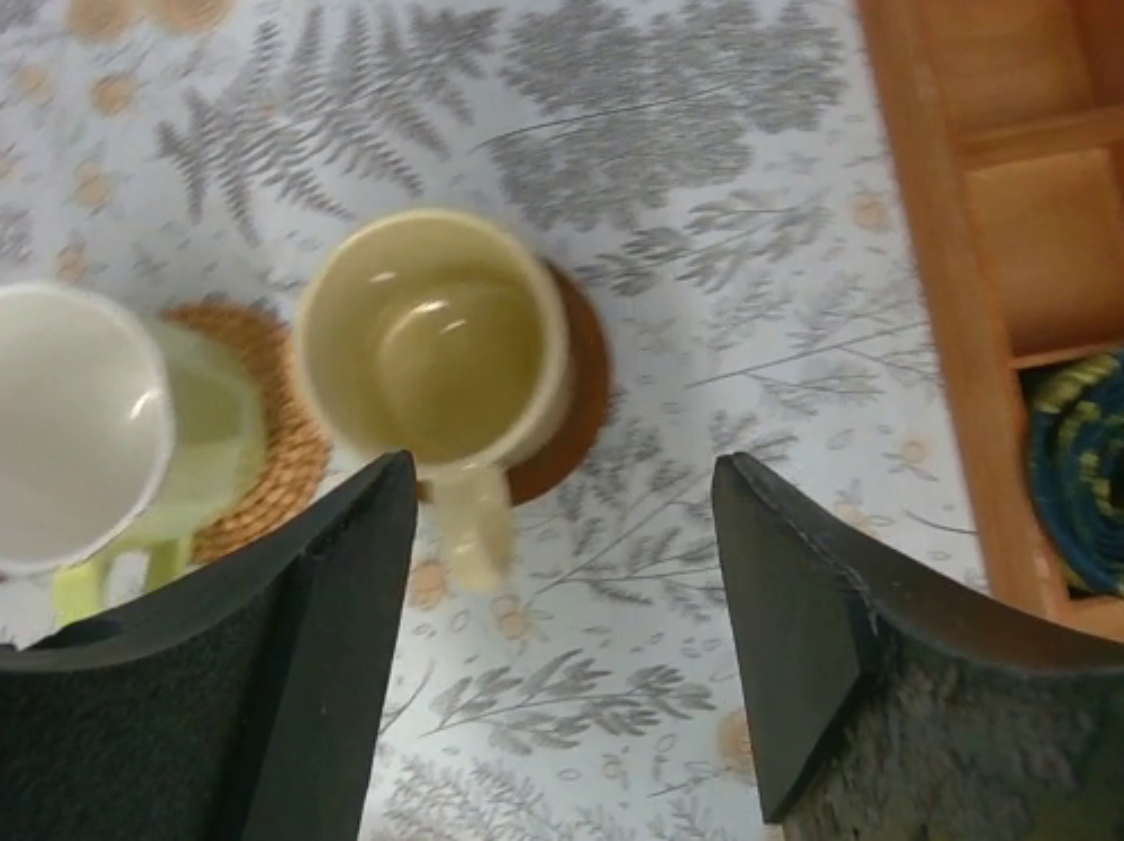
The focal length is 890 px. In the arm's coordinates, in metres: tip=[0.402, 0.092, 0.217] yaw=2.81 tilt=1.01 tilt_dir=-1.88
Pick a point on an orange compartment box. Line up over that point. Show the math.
Orange compartment box: pixel (939, 243)
Going straight down, the gripper lands at: (594, 484)
Offset right in the image ≈ 0.134 m
Offset up in the image ≈ 0.090 m
Image right, in the arm's axes = (cos(yaw), sin(yaw)) = (cos(2.81), sin(2.81)) = (-0.946, 0.326)
Image up, in the arm's axes = (-sin(yaw), cos(yaw)) = (-0.326, -0.946)
Move = offset right × image right + offset up × image up = 0.134 × (-0.946, 0.326) + 0.090 × (-0.326, -0.946) = (-0.156, -0.041) m
New position = tip + move = (0.402, 0.092) + (-0.156, -0.041) = (0.246, 0.051) m
Distance to move = √((-0.156)² + (-0.041)²) = 0.161 m
Lined up to begin with (within 0.02 m)? 0.161 ≥ 0.02, so no
